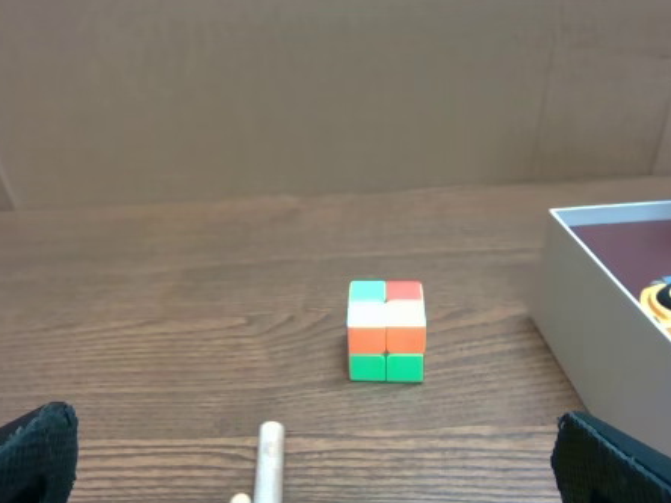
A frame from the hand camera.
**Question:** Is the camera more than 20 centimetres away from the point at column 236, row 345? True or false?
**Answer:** true

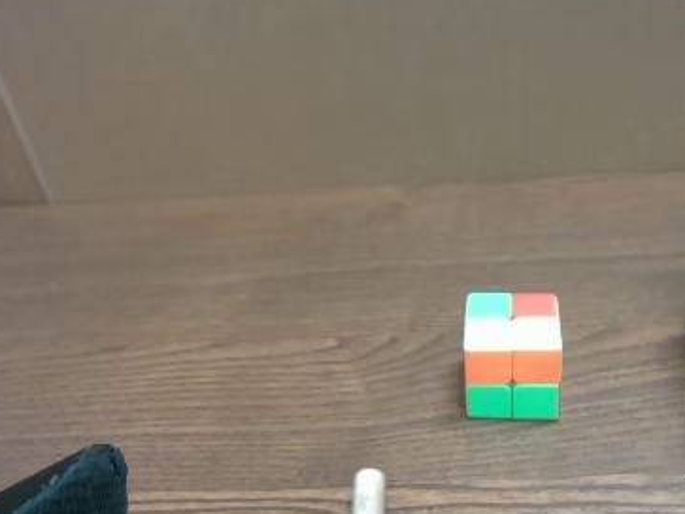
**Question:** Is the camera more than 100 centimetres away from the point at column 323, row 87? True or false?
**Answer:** false

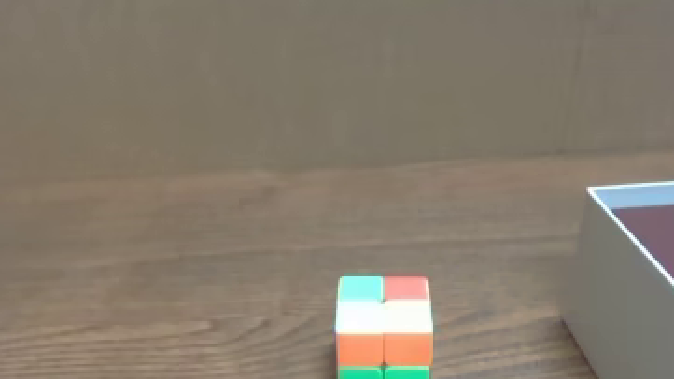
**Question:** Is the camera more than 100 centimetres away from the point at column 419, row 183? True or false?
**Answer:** false

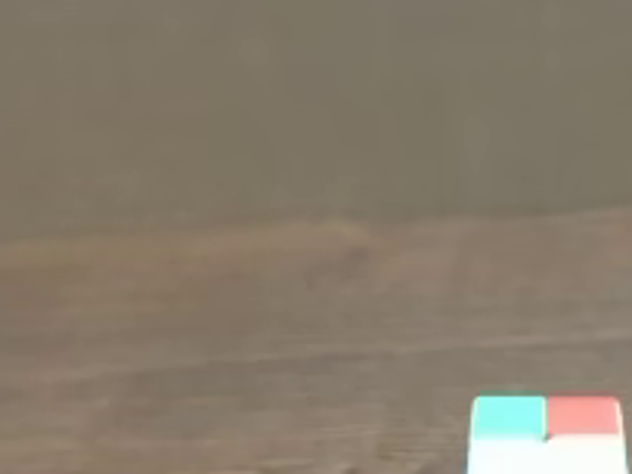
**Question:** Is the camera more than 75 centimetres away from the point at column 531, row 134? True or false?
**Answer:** false

